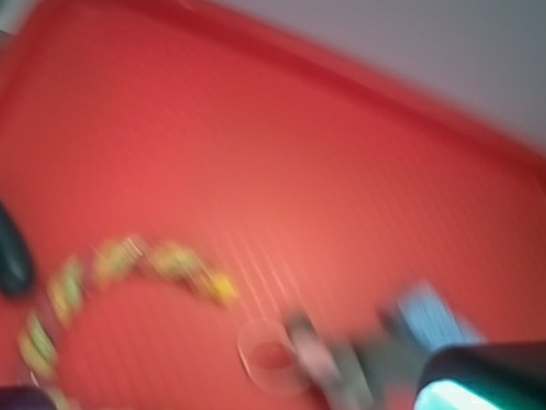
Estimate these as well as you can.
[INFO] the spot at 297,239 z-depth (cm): 27
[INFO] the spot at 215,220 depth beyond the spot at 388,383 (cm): 4
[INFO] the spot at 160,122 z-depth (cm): 27
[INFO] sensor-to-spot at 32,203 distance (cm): 24
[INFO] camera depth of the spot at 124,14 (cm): 28
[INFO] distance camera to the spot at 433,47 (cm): 30
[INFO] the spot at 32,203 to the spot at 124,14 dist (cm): 13
